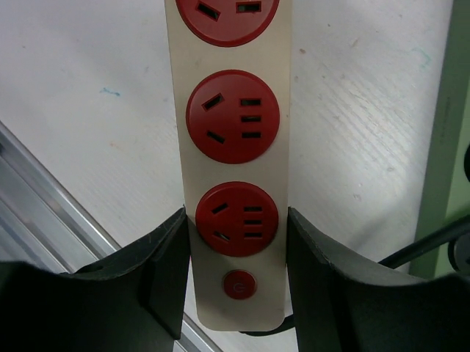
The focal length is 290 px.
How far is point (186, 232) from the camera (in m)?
0.121
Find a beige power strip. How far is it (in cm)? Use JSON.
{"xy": [239, 270], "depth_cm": 13.1}
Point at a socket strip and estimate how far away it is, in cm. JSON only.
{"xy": [263, 58], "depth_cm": 10.5}
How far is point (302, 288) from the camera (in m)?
0.095
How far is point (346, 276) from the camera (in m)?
0.064
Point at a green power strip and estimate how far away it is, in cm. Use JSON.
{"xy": [446, 192], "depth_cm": 14.4}
